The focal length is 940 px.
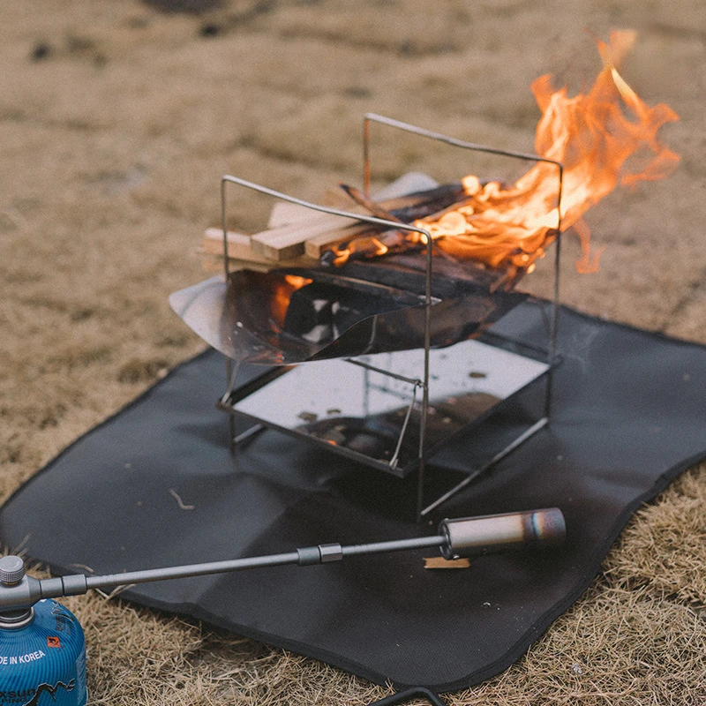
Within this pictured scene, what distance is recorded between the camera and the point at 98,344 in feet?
11.3

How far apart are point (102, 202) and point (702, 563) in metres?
3.25

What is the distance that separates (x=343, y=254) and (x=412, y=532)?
76 centimetres

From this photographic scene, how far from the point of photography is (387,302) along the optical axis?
2.45m

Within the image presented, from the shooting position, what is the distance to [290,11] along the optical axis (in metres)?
6.79

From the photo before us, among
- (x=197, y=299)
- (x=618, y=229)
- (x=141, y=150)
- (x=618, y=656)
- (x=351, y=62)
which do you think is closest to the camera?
(x=618, y=656)

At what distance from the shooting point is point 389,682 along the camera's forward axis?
2074mm

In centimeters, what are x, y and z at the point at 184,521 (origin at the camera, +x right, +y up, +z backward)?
(-46, -46, -255)

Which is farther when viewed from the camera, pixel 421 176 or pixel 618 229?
pixel 618 229

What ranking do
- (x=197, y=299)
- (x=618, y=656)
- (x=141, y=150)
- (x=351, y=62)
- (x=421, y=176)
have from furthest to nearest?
(x=351, y=62), (x=141, y=150), (x=421, y=176), (x=197, y=299), (x=618, y=656)

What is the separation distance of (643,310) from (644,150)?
56.3 inches

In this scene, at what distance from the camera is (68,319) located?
11.9ft

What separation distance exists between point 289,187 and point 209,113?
3.80 feet

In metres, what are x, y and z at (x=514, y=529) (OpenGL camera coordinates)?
(0.40, -0.43, -2.31)

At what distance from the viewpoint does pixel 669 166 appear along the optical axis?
4301mm

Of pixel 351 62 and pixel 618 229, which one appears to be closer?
pixel 618 229

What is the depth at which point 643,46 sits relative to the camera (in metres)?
5.40

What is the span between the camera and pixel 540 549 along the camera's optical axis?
2.37 metres

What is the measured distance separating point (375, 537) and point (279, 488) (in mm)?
331

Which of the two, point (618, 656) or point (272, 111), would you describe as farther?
point (272, 111)

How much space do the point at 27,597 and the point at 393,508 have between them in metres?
1.05

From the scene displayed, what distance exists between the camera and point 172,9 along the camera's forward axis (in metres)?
6.95

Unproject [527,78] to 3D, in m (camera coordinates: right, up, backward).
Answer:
(1.03, 1.62, -5.54)
